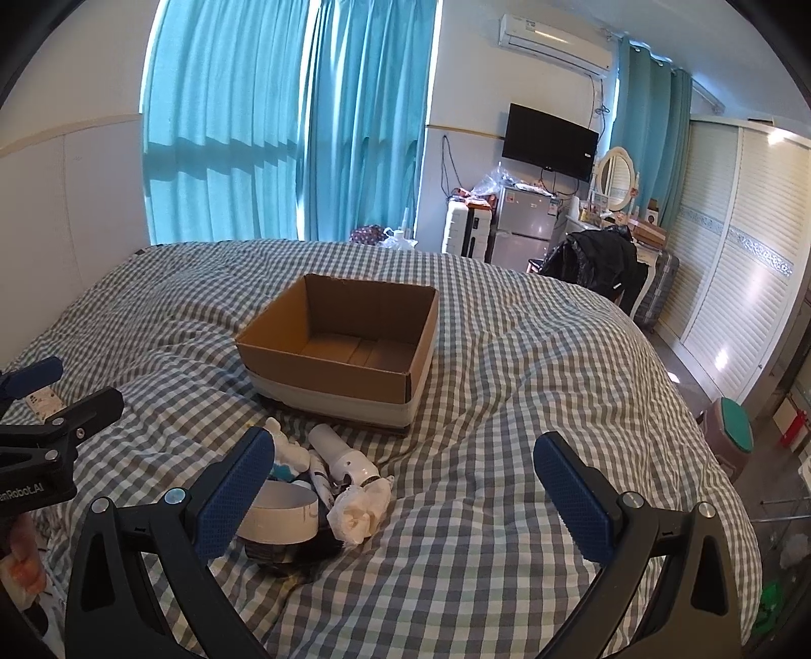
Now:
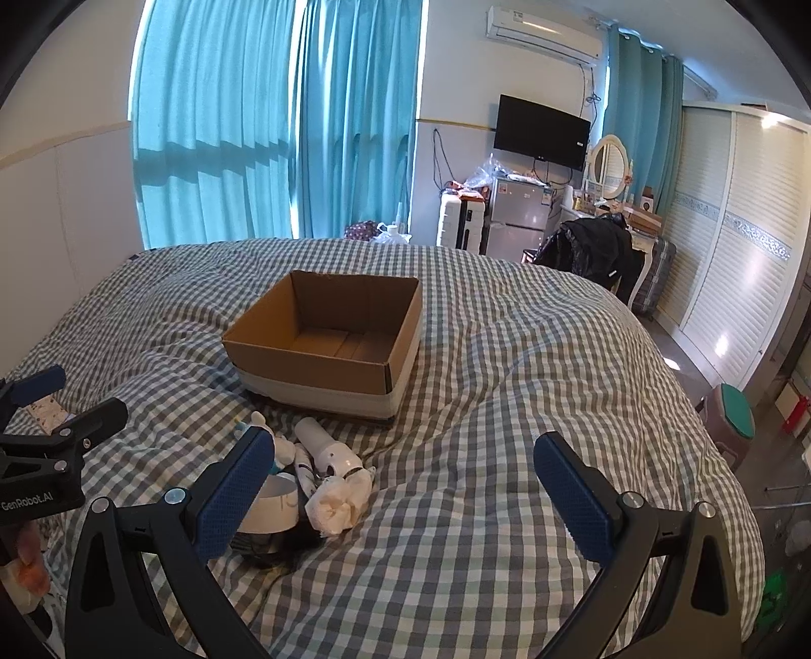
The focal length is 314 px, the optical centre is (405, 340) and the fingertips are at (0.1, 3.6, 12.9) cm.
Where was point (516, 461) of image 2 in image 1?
[532, 471]
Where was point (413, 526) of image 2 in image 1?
[435, 535]
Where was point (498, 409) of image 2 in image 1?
[512, 420]
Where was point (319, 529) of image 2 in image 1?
[342, 540]
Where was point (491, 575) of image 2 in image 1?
[513, 582]
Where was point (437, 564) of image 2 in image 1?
[460, 573]
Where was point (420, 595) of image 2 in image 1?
[445, 603]
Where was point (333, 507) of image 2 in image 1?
[355, 517]
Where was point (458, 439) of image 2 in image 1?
[475, 449]
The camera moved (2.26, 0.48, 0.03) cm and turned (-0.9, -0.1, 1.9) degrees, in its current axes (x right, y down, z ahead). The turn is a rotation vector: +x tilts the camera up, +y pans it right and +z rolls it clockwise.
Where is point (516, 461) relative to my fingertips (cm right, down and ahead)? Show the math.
Match in image 1: (532, 471)
Lens distortion: too large to triangulate
Estimated depth ~ 25.6 cm
Right of the camera ~ 10.0 cm
Down from the camera ~ 10.9 cm
Offset = (right, down, depth) - fingertips = (10.0, 10.9, 25.6) - (0.1, 3.6, 12.9) = (9.9, 7.3, 12.7) cm
If I closed now, would that point be between the fingertips? no
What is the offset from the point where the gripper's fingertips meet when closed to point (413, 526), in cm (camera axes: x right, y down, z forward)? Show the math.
Match in image 1: (435, 535)
Lens distortion: too large to triangulate
Estimated depth ~ 21.5 cm
Right of the camera ~ 0.7 cm
Down from the camera ~ 14.6 cm
Offset = (right, down, depth) - fingertips = (0.7, 14.6, 21.5) - (0.1, 3.6, 12.9) = (0.6, 11.0, 8.6) cm
If I closed now, would that point be between the fingertips? no
